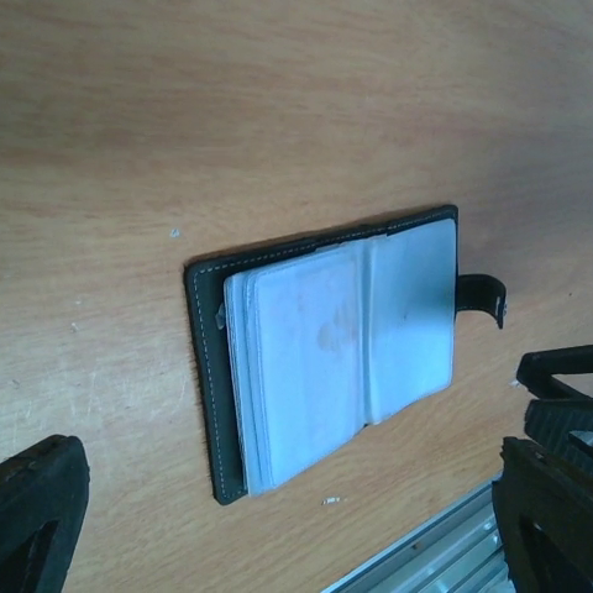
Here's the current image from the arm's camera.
How far is it, along the gripper's heading, from the fingertips to the card holder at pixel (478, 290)? (Unit: cm)
about 16 centimeters
Which way is the card holder, left or right of the gripper jaws?
right
